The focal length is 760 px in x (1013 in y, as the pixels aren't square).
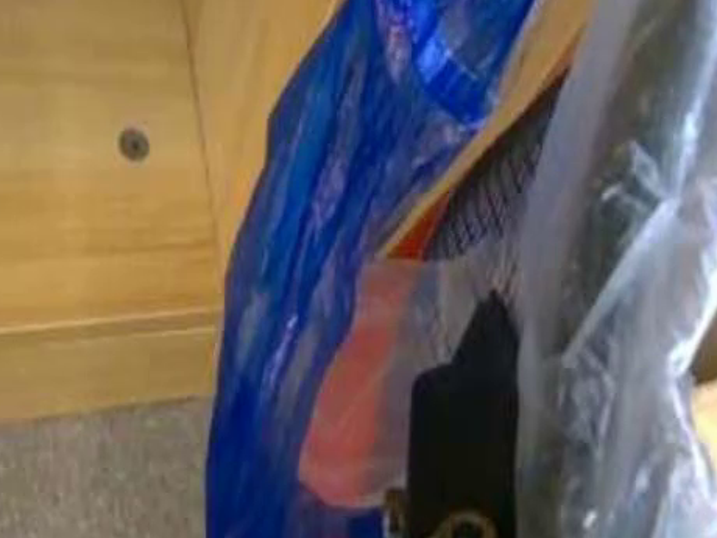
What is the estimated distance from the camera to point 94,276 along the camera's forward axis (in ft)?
1.134

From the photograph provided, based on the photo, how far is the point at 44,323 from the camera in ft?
1.089

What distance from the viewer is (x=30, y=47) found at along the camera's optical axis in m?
0.395

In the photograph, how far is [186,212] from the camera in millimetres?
372

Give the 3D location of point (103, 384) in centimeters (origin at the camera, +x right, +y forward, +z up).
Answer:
(-12.3, 38.5, -4.3)

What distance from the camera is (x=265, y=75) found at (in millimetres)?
391

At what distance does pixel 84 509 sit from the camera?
0.388m

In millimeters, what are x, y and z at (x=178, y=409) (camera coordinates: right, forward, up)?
(-97, 429, -59)

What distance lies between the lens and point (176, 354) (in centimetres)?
37.9

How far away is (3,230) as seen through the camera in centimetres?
34.2

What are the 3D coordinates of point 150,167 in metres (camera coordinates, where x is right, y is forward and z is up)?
(-0.096, 0.377, 0.035)

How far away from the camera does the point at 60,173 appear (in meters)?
0.360
